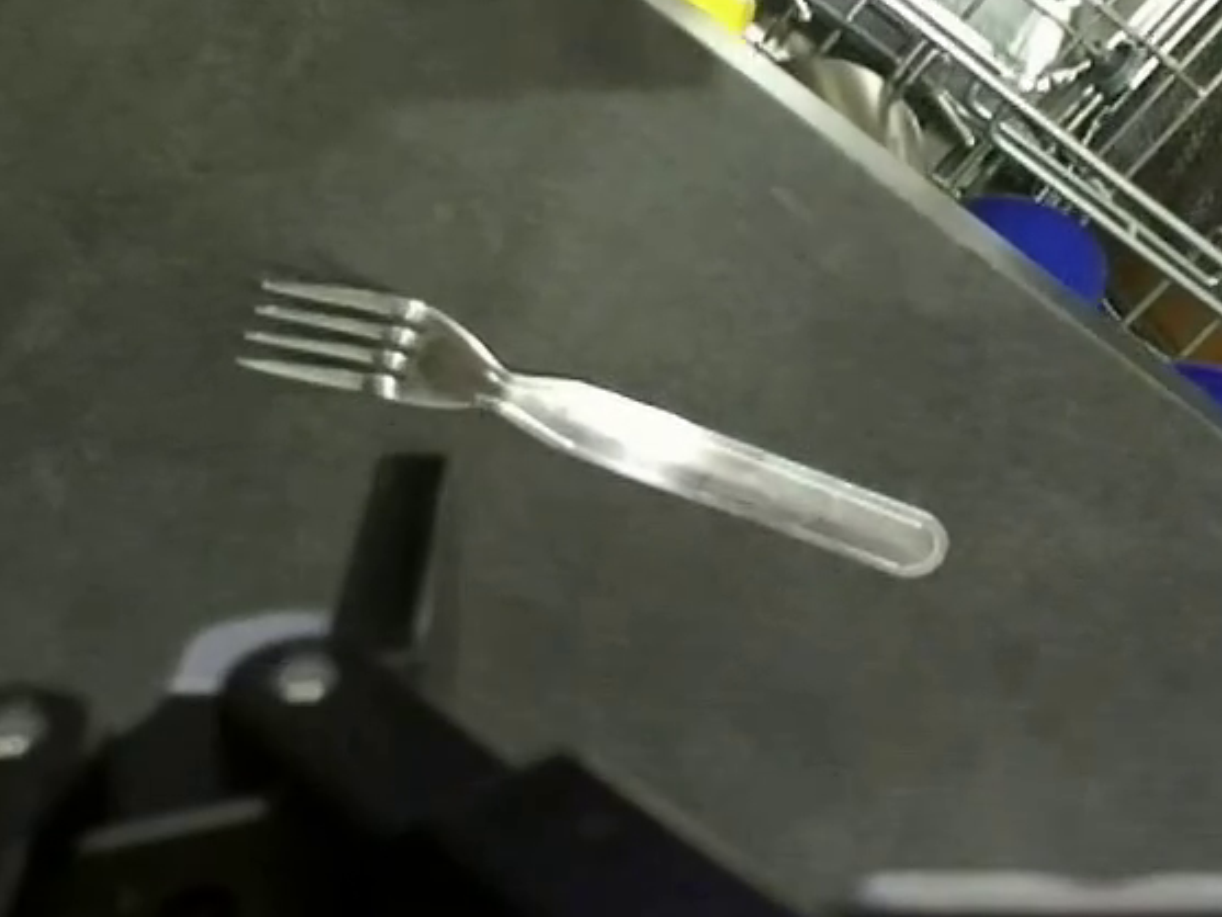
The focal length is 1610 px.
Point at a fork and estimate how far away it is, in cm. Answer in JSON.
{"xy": [714, 470], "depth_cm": 36.3}
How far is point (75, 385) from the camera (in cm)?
36.0
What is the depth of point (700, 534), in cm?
37.1
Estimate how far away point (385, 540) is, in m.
0.135
